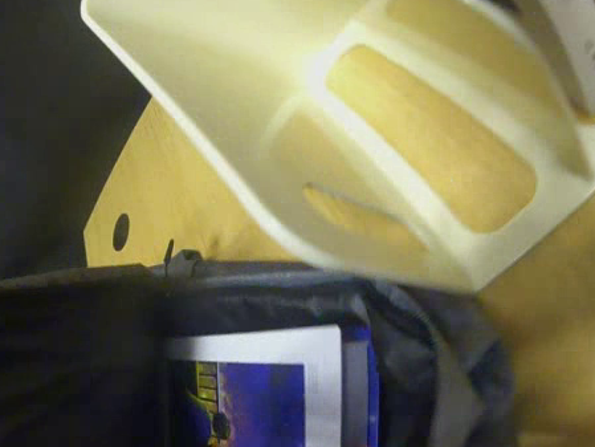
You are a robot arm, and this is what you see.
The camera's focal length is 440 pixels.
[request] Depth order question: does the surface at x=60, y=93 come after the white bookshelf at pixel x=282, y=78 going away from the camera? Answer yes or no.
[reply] yes
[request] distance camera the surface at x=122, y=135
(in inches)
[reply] I'd estimate 22.4 in.
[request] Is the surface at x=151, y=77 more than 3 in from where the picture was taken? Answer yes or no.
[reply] yes
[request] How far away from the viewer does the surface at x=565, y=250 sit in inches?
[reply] Around 7.7 in.
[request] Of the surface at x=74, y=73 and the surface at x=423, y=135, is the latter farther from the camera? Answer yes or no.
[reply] no
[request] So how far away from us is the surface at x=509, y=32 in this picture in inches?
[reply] That's 8.4 in.
